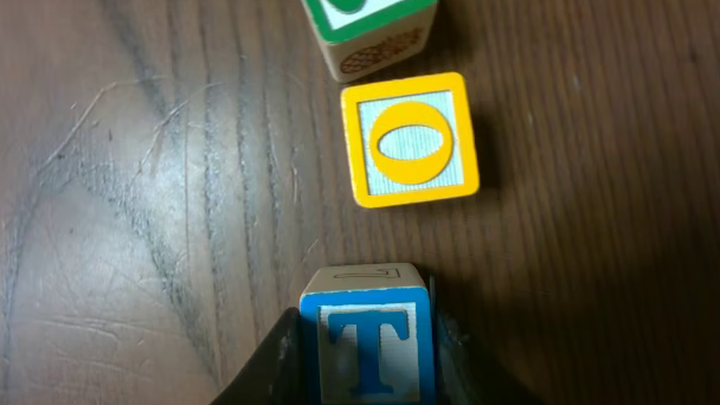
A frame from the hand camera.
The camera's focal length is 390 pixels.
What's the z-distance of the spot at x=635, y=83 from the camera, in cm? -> 11.7 cm
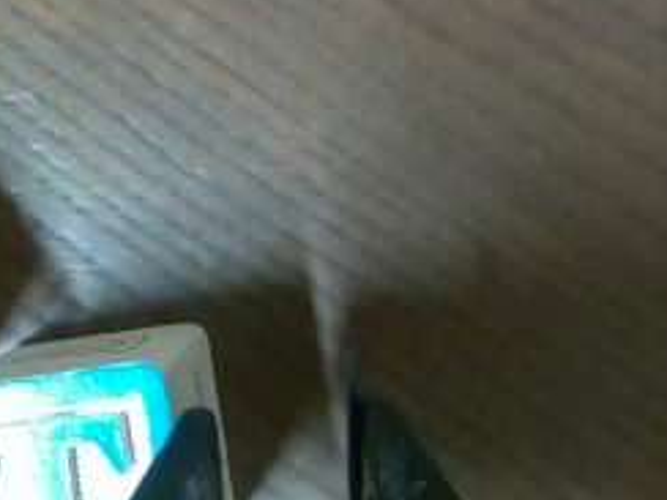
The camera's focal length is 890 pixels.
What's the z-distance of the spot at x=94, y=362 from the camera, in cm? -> 10.6 cm
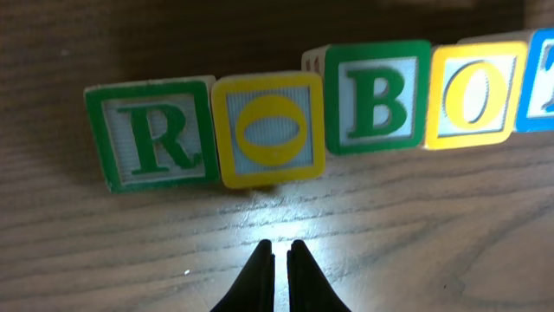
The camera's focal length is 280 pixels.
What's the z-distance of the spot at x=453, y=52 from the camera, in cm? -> 7.7 cm
